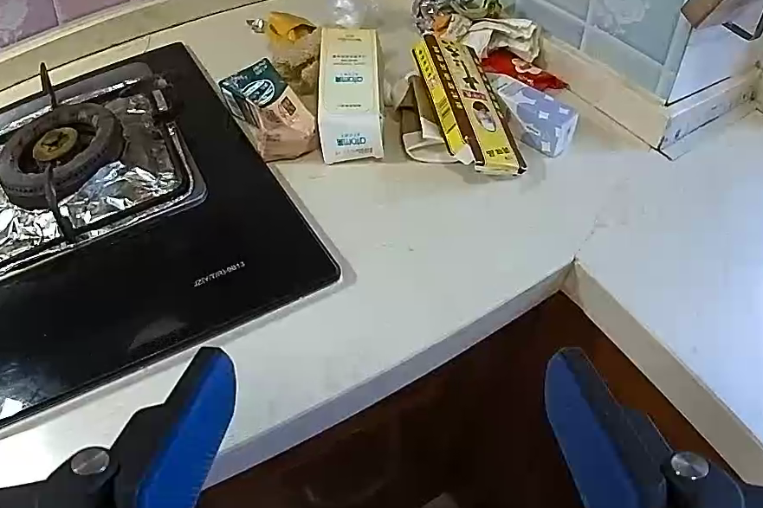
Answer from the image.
> What gripper opening do I need for the white carton at (350,88) (cm)? Just the number.
5.2
> How far away does the white carton at (350,88) sit from the point where this was shot (cm)? Just the number.
44.2
